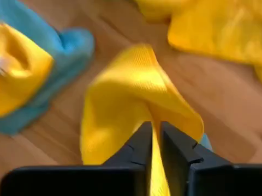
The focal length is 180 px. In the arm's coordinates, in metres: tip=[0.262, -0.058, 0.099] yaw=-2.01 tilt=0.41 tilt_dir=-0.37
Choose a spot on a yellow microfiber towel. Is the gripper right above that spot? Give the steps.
Yellow microfiber towel: pixel (132, 92)
Spot straight below the gripper: (153, 119)
Offset right in the image: about -0.021 m
Offset up in the image: about 0.026 m
Image right, in the arm's axes = (cos(yaw), sin(yaw)) = (cos(-2.01), sin(-2.01)) = (-0.425, -0.905)
Image up, in the arm's axes = (-sin(yaw), cos(yaw)) = (0.905, -0.425)
Move = offset right * image right + offset up * image up = -0.021 * (-0.425, -0.905) + 0.026 * (0.905, -0.425) = (0.032, 0.008) m
New position = tip + move = (0.262, -0.058) + (0.032, 0.008) = (0.294, -0.050) m
Length of the move = sqrt(0.032^2 + 0.008^2) = 0.033 m
Lined up (within 0.02 m)? 0.033 >= 0.02, so no
